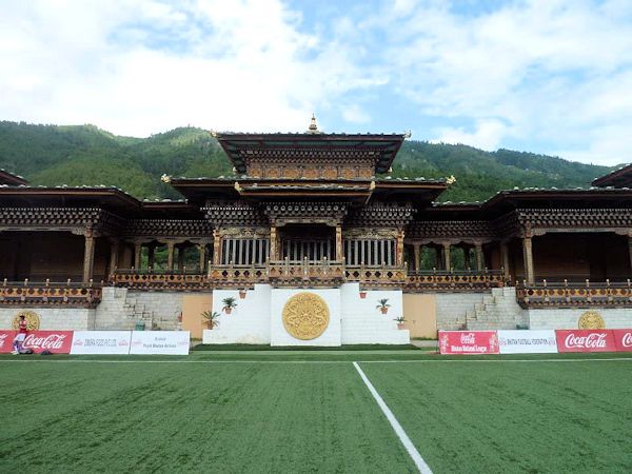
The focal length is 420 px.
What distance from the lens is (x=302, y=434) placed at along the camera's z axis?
6.32 m

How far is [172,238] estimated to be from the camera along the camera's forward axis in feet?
83.3

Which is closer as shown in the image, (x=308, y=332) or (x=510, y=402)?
(x=510, y=402)

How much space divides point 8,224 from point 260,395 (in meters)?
20.6

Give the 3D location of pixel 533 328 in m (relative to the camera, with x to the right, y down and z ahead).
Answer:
(10.67, 4.47, 20.47)

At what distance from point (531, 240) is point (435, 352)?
33.5ft

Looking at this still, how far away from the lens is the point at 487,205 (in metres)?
23.1

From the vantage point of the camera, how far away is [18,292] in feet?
68.5

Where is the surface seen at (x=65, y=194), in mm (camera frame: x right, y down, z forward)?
(-12755, -2175, 21266)

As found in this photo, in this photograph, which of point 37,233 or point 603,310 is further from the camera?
point 37,233

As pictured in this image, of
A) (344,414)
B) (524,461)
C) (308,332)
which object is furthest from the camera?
(308,332)

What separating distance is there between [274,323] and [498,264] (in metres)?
15.5

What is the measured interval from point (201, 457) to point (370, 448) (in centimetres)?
223

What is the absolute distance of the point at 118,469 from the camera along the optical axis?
16.3 feet

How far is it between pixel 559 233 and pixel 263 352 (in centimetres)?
1785

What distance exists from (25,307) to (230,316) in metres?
10.3

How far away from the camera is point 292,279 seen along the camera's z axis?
19.7 metres

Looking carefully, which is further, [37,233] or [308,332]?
[37,233]

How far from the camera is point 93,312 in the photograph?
21297 mm

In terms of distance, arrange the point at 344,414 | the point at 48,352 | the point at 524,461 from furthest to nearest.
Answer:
the point at 48,352, the point at 344,414, the point at 524,461

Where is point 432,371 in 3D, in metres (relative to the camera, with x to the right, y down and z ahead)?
(3.46, 3.99, 12.39)

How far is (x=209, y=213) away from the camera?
72.2ft

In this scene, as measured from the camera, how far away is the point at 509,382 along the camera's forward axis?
34.9 feet
